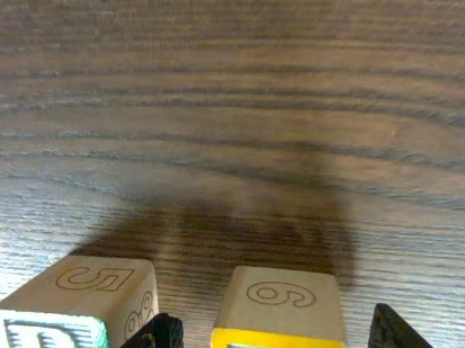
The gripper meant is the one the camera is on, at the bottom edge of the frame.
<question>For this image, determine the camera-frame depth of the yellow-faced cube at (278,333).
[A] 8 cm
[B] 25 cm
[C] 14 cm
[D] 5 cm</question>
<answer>[A] 8 cm</answer>
